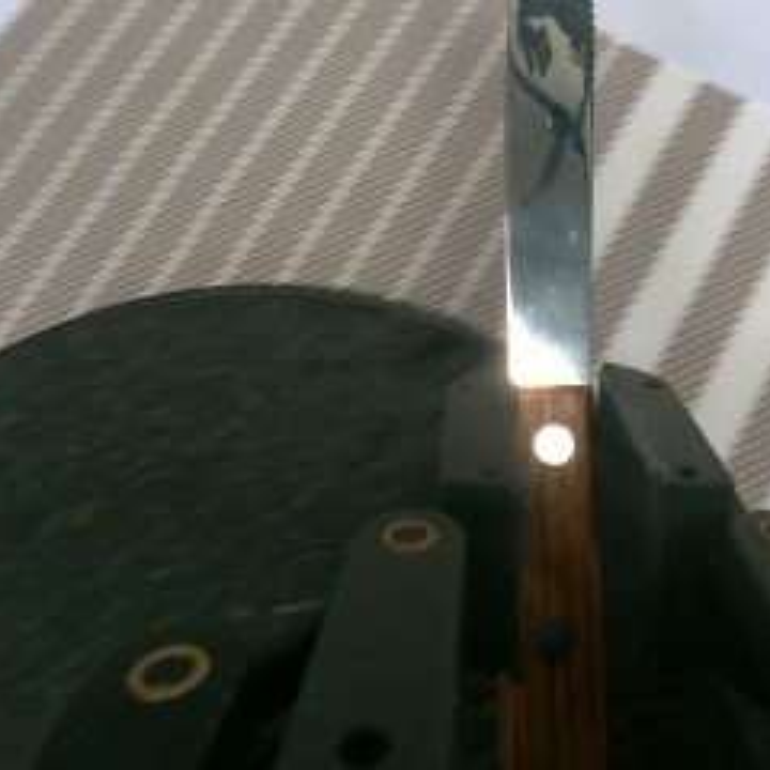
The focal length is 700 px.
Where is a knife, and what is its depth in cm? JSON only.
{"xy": [553, 688], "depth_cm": 8.8}
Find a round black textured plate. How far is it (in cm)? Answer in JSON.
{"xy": [123, 489], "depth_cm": 13.7}
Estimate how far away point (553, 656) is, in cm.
8.8
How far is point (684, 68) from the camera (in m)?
0.171
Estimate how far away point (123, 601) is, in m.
0.135
